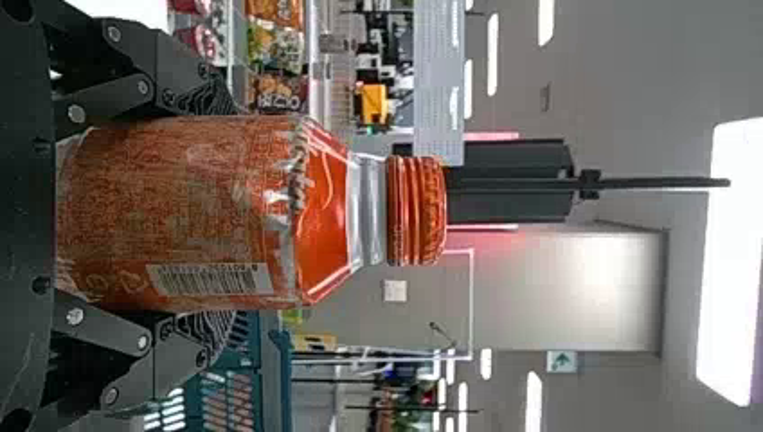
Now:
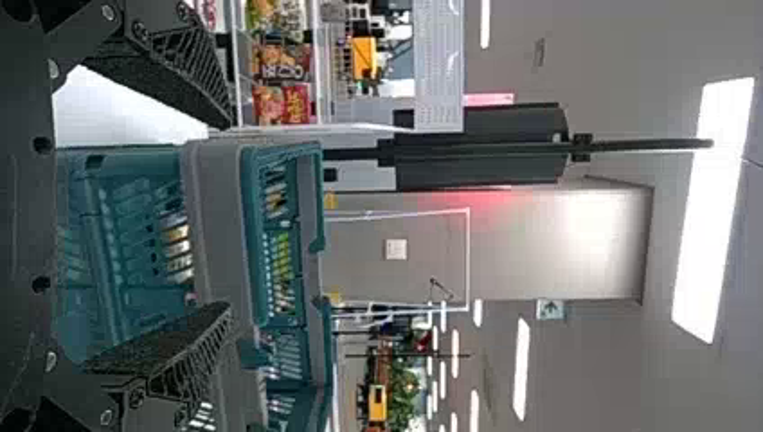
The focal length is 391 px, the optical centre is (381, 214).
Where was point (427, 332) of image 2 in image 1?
[433, 384]
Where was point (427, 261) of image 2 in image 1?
[428, 305]
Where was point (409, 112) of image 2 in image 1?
[408, 146]
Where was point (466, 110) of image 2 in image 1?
[467, 144]
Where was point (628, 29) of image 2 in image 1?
[633, 73]
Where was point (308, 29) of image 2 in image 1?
[307, 63]
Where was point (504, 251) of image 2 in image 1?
[510, 295]
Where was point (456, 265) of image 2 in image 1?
[459, 310]
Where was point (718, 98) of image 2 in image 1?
[731, 138]
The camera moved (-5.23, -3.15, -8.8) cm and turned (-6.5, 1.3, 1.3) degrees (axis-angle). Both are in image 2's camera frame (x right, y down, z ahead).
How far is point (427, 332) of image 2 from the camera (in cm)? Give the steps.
In image 1: (433, 384)
Lens distortion: small
Without the rotation = (433, 384) rotated by (6.5, -1.3, -1.3) degrees = (425, 332)
Disparity in x = 425 − 427 = -2 px, too small to triangulate
Estimated depth ≈ 704.1 cm
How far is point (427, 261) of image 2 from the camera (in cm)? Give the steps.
In image 1: (428, 305)
Lens distortion: small
Without the rotation = (428, 305) rotated by (6.5, -1.3, -1.3) degrees = (420, 258)
Disparity in x = 420 − 427 = -7 px, too small to triangulate
Estimated depth ≈ 243.6 cm
